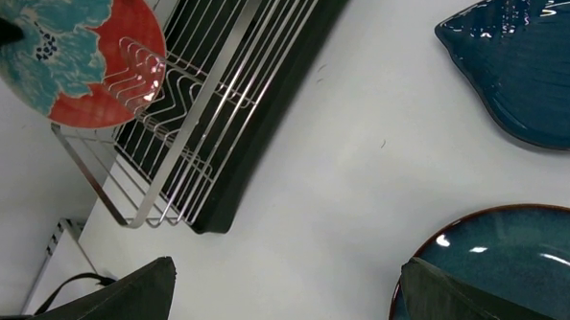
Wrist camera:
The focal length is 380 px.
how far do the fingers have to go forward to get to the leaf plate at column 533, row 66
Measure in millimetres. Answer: Approx. 219 millimetres.
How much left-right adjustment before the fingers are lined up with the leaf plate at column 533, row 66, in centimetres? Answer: Right by 20.8 centimetres.
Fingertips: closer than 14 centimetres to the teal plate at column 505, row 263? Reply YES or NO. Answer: NO.
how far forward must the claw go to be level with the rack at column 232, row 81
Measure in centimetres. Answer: Approx. 32.9 centimetres.
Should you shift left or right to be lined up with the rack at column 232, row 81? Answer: Left.
